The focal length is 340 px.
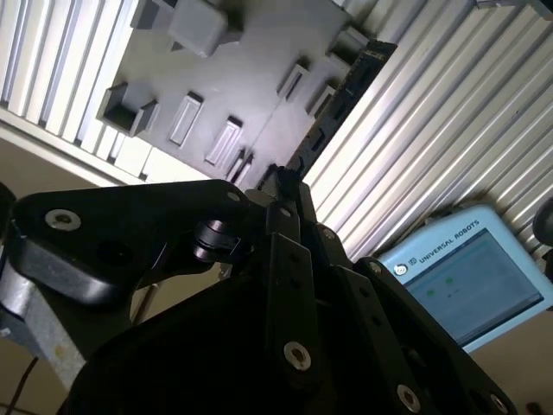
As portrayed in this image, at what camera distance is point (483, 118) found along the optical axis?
14.37 inches

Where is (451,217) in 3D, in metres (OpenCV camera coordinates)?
(0.201, 0.012, 0.389)

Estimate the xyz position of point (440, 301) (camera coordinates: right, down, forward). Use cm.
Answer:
(21.5, 12.3, 44.4)

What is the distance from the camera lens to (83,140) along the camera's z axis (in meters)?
0.384

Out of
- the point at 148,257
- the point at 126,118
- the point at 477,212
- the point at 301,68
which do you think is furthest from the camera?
the point at 477,212

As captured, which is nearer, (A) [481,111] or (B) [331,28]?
(B) [331,28]

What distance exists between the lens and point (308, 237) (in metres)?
0.124

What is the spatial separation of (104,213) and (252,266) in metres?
0.041

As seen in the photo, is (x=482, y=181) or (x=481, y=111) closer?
(x=481, y=111)

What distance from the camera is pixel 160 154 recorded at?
0.391 m

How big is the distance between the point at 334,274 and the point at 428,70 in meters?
0.323

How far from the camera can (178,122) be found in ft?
1.173

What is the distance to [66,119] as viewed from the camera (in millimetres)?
374

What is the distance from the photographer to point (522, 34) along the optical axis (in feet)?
1.072

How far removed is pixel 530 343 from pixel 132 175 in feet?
6.770

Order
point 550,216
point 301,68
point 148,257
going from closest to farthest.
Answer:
point 148,257
point 301,68
point 550,216

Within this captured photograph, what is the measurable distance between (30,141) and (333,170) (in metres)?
0.348

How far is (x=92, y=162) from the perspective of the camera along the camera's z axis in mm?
398

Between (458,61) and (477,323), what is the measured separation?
1.125 feet

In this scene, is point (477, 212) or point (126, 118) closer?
point (126, 118)

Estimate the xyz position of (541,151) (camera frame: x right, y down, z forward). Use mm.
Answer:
(300, -62, 382)

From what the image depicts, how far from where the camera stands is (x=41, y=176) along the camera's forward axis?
408mm

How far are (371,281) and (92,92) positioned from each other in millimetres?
368
